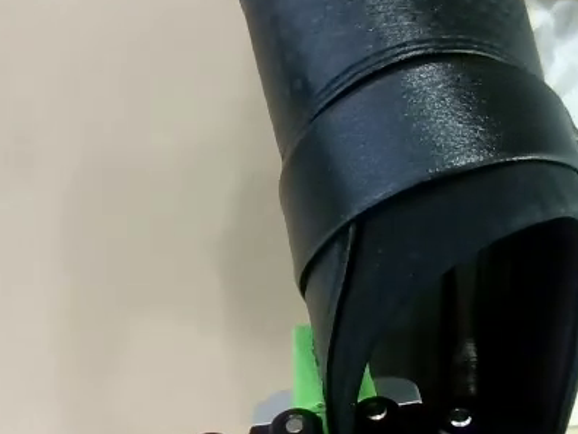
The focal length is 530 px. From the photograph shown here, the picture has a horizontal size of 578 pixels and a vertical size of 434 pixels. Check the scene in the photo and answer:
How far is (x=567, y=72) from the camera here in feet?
0.990

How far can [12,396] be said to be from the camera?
46.9 centimetres

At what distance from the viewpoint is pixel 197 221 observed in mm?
415

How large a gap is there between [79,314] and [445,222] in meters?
0.421

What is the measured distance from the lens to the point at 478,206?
8.5 cm

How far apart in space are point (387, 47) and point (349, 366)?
0.060 meters

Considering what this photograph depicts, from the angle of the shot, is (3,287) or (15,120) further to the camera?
(3,287)

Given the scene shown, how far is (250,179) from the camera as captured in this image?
406mm

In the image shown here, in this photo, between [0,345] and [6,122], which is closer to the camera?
[6,122]

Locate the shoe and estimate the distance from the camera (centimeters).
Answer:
(403, 82), 9.2 centimeters

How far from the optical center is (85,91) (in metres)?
0.385

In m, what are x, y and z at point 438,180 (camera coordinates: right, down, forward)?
(0.025, -0.006, 0.085)

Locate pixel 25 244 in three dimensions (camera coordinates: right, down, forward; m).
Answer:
(-0.228, 0.024, 0.422)

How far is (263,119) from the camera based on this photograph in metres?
0.393

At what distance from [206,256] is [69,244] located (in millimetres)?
119

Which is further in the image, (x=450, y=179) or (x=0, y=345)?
(x=0, y=345)

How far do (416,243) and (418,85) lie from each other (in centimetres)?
2.8

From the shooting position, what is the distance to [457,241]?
0.283ft
